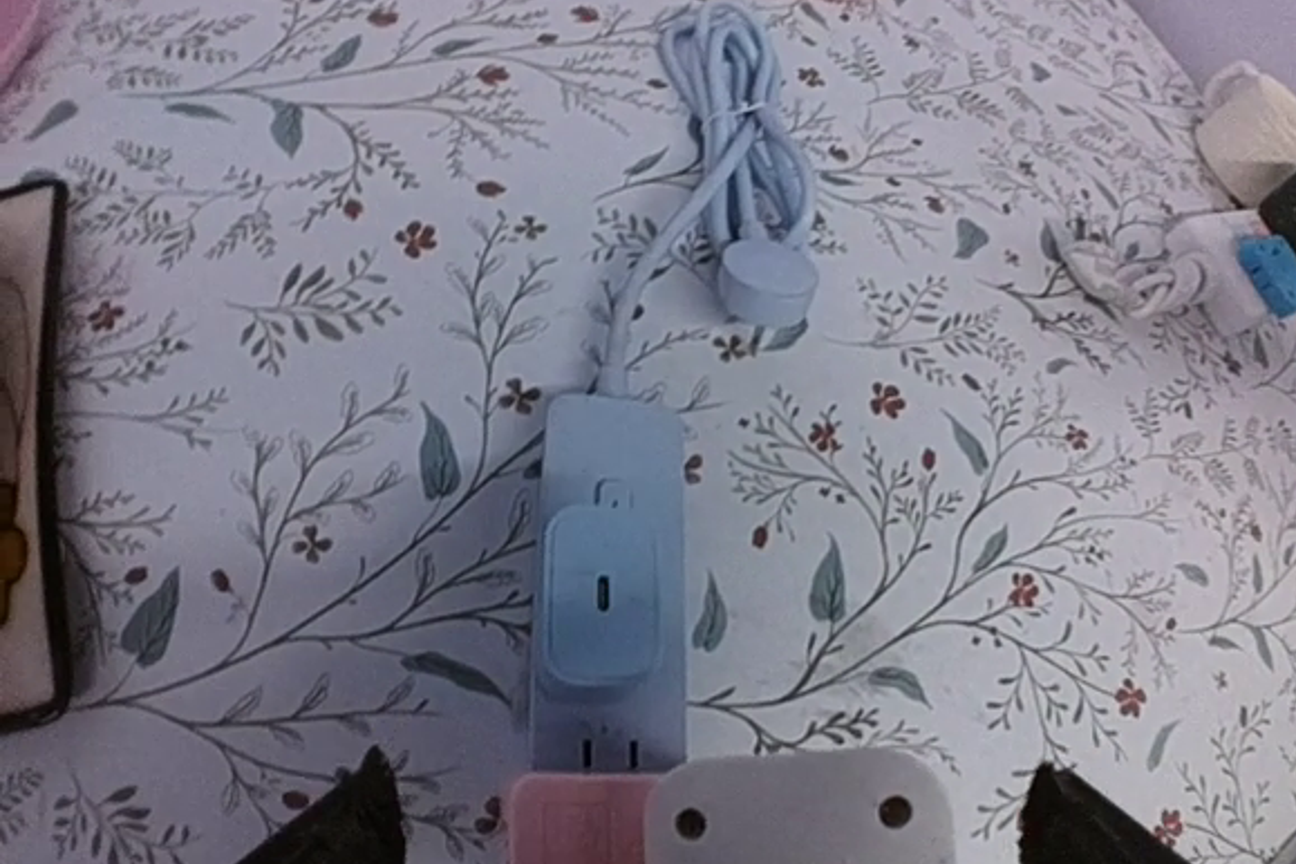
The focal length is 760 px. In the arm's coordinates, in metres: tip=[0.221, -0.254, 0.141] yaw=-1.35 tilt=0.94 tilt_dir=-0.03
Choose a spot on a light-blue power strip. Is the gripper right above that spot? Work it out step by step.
Light-blue power strip: pixel (609, 652)
Spot straight below the gripper: (647, 811)
Gap right in the image: about -0.002 m
Gap up in the image: about 0.034 m
Image right, in the arm's axes = (cos(yaw), sin(yaw)) = (cos(-1.35), sin(-1.35)) = (0.219, -0.976)
Image up, in the arm's axes = (-sin(yaw), cos(yaw)) = (0.976, 0.219)
Move = gap right * image right + gap up * image up = -0.002 * (0.219, -0.976) + 0.034 * (0.976, 0.219) = (0.033, 0.009) m
New position = tip + move = (0.221, -0.254) + (0.033, 0.009) = (0.254, -0.245) m
Length of the move = sqrt(0.033^2 + 0.009^2) = 0.034 m
Lined up (within 0.02 m)? 0.034 >= 0.02, so no
